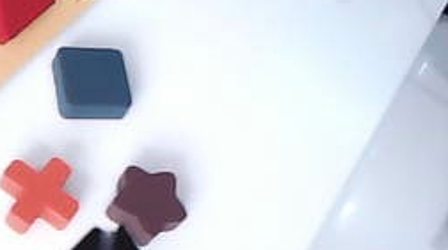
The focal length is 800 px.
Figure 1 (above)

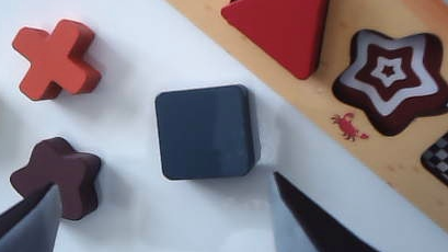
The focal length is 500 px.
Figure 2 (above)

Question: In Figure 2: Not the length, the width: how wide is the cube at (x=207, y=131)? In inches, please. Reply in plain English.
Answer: A gripper closing on the cube at (x=207, y=131) needs an opening of about 1.4 inches.

